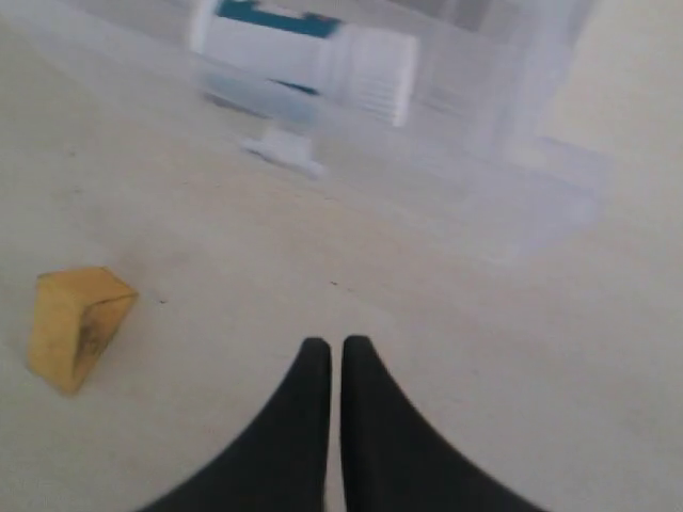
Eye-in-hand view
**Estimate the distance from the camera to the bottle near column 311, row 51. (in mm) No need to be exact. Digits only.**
165

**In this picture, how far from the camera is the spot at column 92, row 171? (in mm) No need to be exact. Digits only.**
366

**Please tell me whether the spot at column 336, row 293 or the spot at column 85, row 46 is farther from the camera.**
spot at column 85, row 46

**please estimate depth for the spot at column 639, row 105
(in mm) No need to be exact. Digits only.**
374

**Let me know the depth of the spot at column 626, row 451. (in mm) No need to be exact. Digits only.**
304

